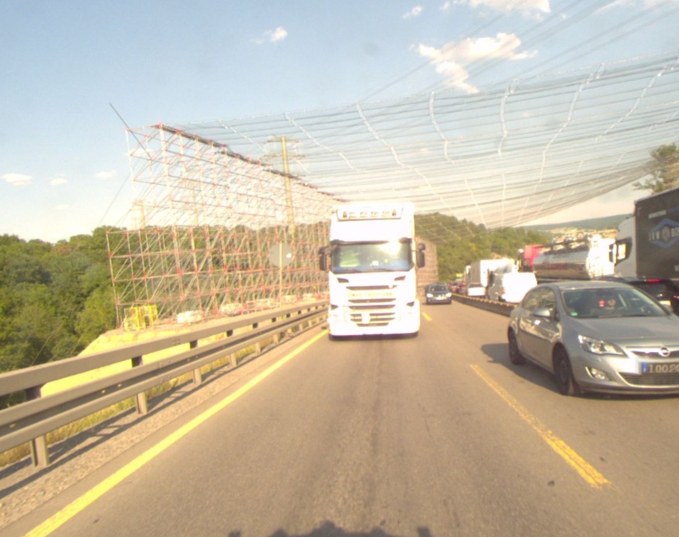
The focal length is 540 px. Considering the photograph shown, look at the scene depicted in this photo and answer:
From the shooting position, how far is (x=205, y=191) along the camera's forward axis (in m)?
49.3

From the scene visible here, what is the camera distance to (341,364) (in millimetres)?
11143

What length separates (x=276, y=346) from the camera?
14825 millimetres

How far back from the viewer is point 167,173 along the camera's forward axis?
44.4 meters

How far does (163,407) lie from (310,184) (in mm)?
69702

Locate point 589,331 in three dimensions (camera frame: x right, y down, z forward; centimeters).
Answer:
(355, 90, 724)

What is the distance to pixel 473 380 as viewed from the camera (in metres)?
8.57

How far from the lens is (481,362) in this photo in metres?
10.5

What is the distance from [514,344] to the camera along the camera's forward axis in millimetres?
8962

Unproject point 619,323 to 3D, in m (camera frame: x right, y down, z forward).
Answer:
(3.98, 0.79, 7.23)

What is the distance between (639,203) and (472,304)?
54.7ft

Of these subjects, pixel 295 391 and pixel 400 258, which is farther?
pixel 400 258

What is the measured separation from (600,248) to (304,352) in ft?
52.3

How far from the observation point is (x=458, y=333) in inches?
634

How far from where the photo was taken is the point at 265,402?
7834 mm

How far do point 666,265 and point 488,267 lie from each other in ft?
144

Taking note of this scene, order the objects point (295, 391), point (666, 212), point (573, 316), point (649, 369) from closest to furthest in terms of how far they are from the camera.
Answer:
point (649, 369), point (295, 391), point (573, 316), point (666, 212)

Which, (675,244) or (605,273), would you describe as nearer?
(675,244)

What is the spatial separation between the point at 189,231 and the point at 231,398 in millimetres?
39955

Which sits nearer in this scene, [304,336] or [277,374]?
[277,374]

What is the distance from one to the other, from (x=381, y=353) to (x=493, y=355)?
2570 mm

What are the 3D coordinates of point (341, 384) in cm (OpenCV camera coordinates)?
(8, 196, 901)

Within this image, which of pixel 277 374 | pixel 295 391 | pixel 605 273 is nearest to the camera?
pixel 295 391
